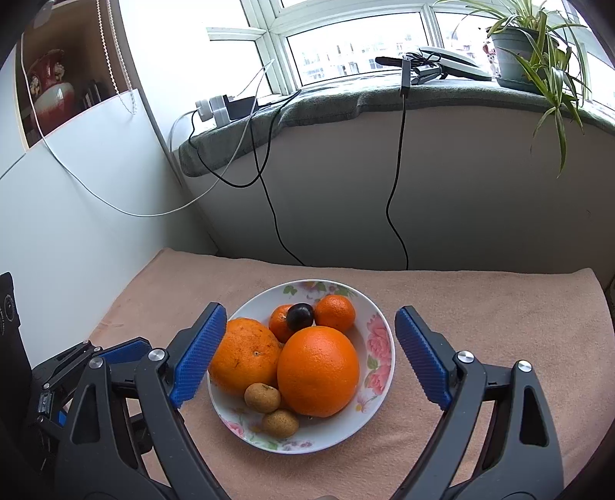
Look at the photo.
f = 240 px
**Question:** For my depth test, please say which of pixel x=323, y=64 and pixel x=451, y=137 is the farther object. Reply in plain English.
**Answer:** Pixel x=323, y=64 is farther.

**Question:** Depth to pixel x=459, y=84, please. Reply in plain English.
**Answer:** It's roughly 23.9 cm from the lens.

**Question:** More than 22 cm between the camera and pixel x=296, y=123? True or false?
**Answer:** true

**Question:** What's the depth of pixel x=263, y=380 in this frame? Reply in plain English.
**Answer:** Somewhere near 16.6 cm.

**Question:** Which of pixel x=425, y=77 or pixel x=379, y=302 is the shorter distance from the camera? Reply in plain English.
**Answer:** It's pixel x=379, y=302.

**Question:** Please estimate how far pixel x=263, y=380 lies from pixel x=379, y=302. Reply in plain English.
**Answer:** Around 14.5 cm.

